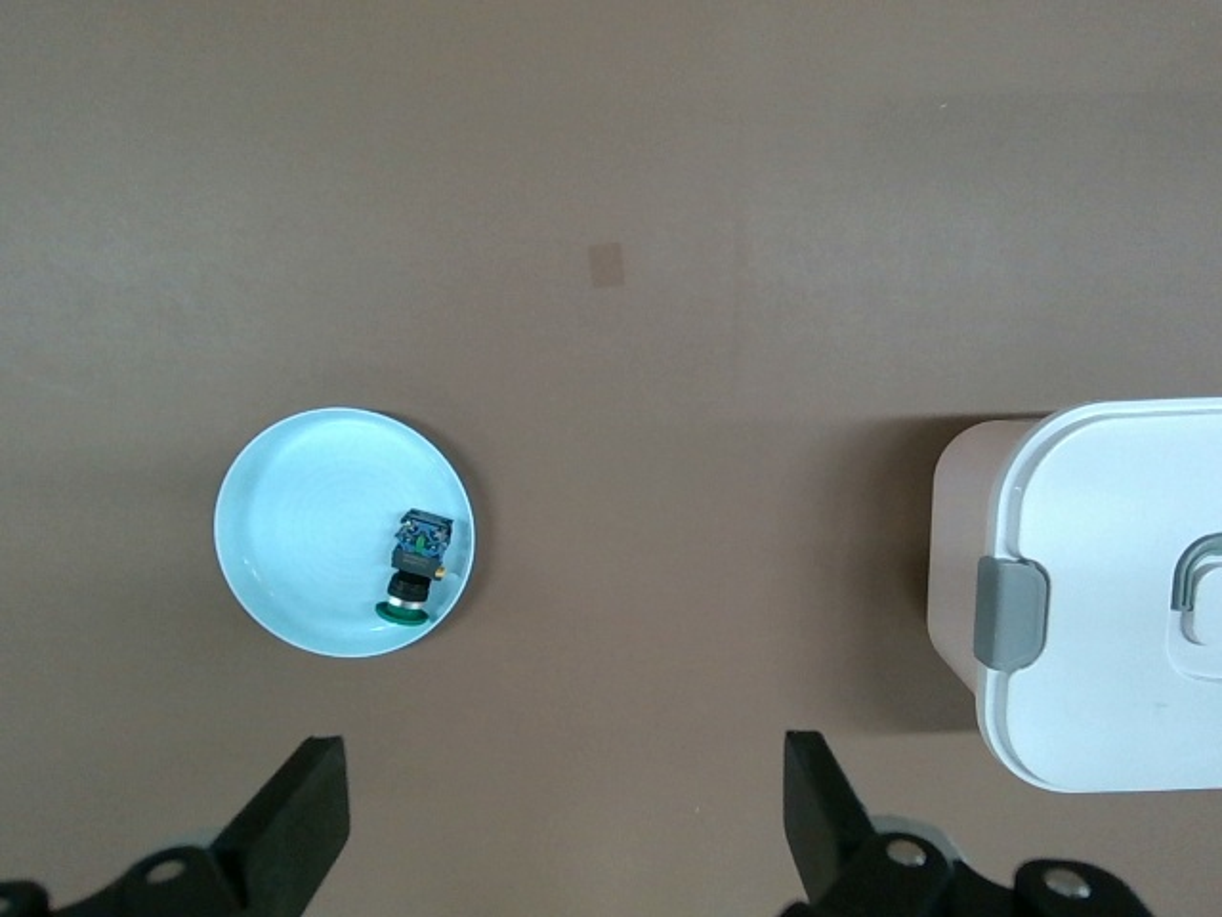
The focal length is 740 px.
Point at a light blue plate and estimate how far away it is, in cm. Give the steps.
Location: (316, 495)
Endpoints: (253, 442), (436, 624)
Size in the image = √((436 − 253)² + (624 − 442)²) = 258 px
Actual size ≈ 18.4 cm
Depth = focal length × actual size / size in the image = 740 × 18.4 / 258 = 52.8 cm
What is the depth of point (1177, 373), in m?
0.554
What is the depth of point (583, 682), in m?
0.572
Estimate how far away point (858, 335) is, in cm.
54.0
